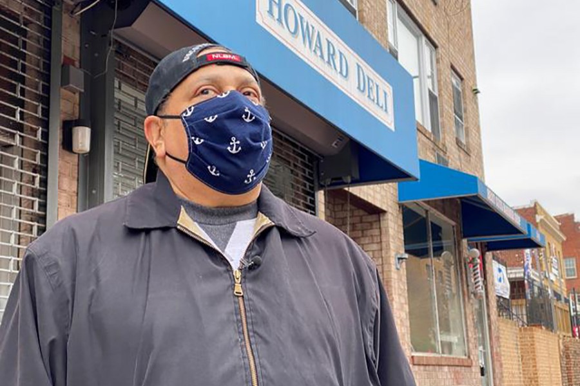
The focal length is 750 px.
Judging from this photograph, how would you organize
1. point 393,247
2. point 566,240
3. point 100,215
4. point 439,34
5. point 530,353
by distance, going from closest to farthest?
point 100,215
point 393,247
point 439,34
point 530,353
point 566,240

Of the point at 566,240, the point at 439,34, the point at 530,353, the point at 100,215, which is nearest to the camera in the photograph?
the point at 100,215

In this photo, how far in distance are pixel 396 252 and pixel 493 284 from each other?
5805 millimetres

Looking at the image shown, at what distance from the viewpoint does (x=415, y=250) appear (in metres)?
10.4

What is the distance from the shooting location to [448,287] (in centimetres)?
1148

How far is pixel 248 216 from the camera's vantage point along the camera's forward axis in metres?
2.20

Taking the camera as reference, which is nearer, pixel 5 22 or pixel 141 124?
pixel 5 22

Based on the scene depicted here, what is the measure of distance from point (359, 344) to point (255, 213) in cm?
49

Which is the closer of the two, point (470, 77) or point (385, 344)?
point (385, 344)

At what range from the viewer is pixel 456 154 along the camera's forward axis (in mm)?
12961

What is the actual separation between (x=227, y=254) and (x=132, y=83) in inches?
129

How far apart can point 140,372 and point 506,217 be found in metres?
9.92

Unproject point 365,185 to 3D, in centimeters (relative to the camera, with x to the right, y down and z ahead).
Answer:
(77, -8, 768)

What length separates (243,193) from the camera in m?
2.16

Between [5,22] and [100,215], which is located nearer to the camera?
[100,215]

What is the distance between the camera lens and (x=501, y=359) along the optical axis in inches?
553

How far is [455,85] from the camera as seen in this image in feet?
45.2

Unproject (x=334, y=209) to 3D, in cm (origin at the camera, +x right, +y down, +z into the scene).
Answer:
(55, 20, 927)

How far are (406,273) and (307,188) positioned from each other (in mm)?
2883

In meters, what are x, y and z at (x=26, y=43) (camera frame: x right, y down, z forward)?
(-1.49, -0.84, 4.22)

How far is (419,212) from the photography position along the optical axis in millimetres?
10680

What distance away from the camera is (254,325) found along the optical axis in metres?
1.93

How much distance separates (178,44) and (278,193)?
7.39ft
